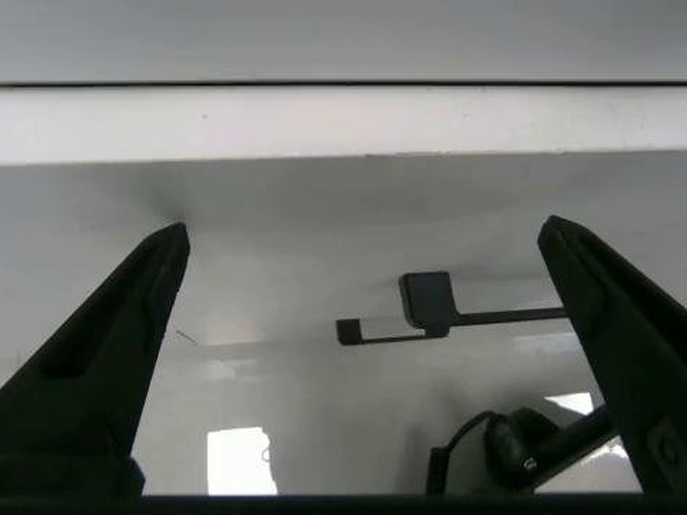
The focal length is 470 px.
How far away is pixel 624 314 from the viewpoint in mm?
96

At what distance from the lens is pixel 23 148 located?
3.90 inches

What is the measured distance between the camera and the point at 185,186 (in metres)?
0.11

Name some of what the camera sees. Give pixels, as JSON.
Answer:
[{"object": "handle", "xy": [451, 309]}]

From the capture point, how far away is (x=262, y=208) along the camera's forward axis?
4.93 inches

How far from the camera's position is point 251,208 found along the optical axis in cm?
12.4
